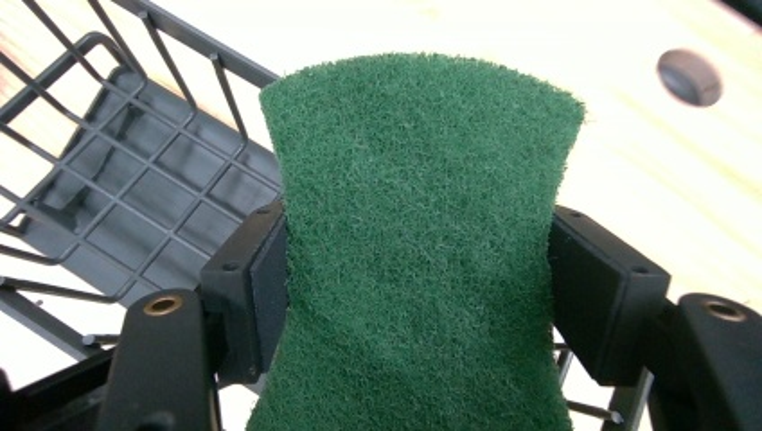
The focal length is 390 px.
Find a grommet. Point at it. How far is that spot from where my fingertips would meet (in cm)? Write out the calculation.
Where the fingertips would meet: at (411, 238), depth ≈ 11.2 cm
Grommet: at (689, 76), depth ≈ 29.7 cm
Forward = object depth - fingertip depth = 29.7 - 11.2 = 18.5 cm
Right of the fingertips ≈ 22.8 cm
Down from the fingertips ≈ -11.3 cm
Straight-line distance = √(forward² + right² + down²) = √(18.5² + 22.8² + (-11.3)²) = 31.5 cm
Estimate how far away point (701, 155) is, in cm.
25.9
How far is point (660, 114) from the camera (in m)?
0.264
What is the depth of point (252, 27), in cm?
24.3
